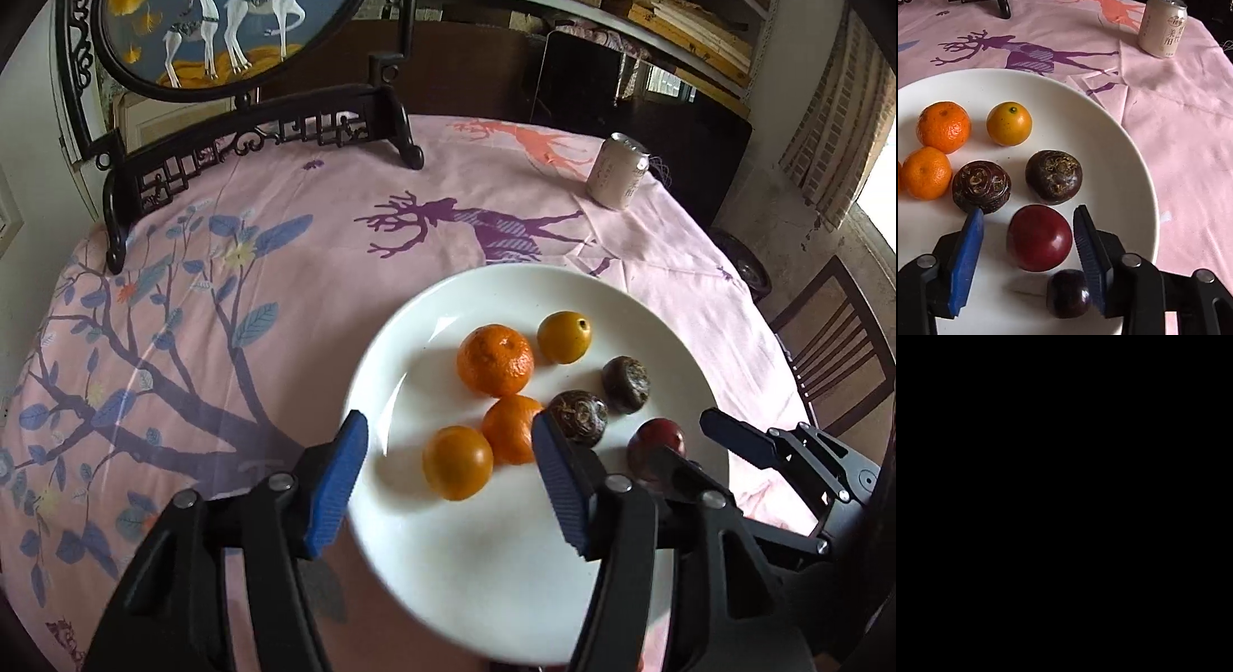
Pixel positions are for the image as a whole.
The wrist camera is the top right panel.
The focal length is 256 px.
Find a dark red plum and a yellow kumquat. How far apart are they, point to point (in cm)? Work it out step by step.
Dark red plum: pixel (1039, 237), depth ≈ 12.7 cm
Yellow kumquat: pixel (1009, 123), depth ≈ 18.9 cm
Gap in the image plane ≈ 6.8 cm
Depth gap = 18.9 − 12.7 = 6.2 cm
Straight-line distance = √(gap in the image plane² + depth gap²) = √(6.8² + 6.2²) = 9.2 cm
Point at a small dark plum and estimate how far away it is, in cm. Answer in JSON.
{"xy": [1069, 293], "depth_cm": 12.1}
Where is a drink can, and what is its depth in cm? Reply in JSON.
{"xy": [1163, 25], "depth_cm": 28.7}
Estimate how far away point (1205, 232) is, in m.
0.165
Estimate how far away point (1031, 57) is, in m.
0.300
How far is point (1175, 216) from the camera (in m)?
0.177
